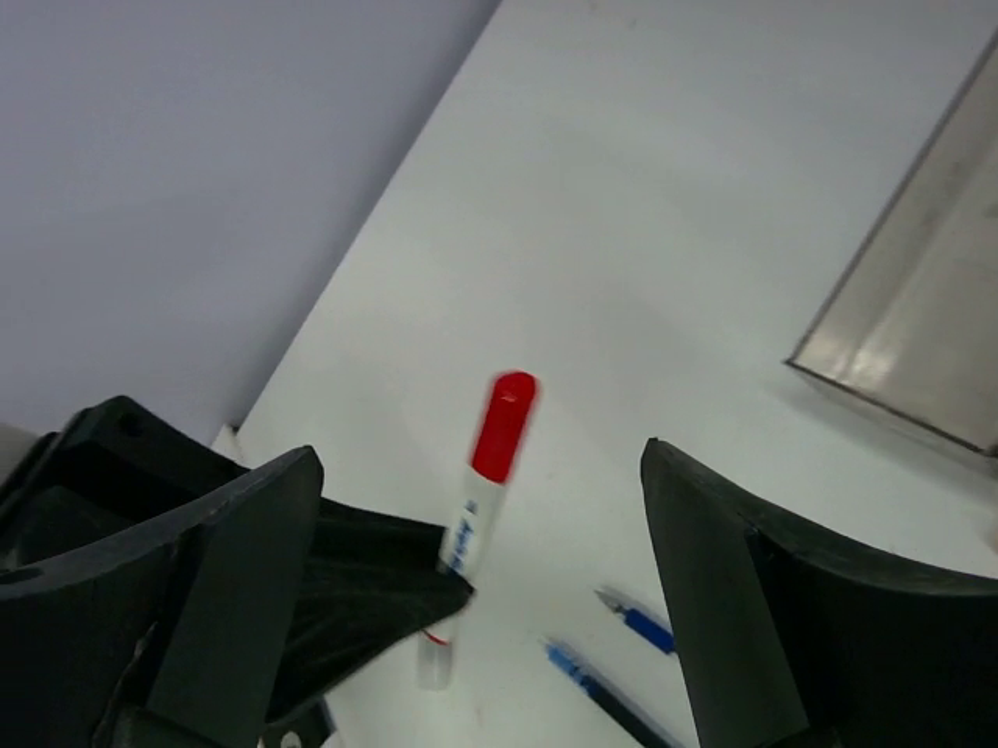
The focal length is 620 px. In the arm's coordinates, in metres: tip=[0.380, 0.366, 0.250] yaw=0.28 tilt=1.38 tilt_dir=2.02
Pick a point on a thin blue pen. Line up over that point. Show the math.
Thin blue pen: at (635, 619)
Spot straight below the gripper: (513, 469)
Error right in the image ≈ -0.077 m, ignoring height (the point only appears right of the landing spot because of the viewpoint)
Error up in the image ≈ -0.023 m
Image right, in the arm's axes = (cos(yaw), sin(yaw)) = (cos(0.28), sin(0.28)) = (0.961, 0.276)
Image up, in the arm's axes = (-sin(yaw), cos(yaw)) = (-0.276, 0.961)
Move = error right × image right + error up × image up = -0.077 × (0.961, 0.276) + (-0.023) × (-0.276, 0.961) = (-0.068, -0.043) m
New position = tip + move = (0.380, 0.366) + (-0.068, -0.043) = (0.312, 0.323) m
Length of the move = √((-0.068)² + (-0.043)²) = 0.080 m
Lined up already (within 0.02 m)? 0.080 ≥ 0.02, so no
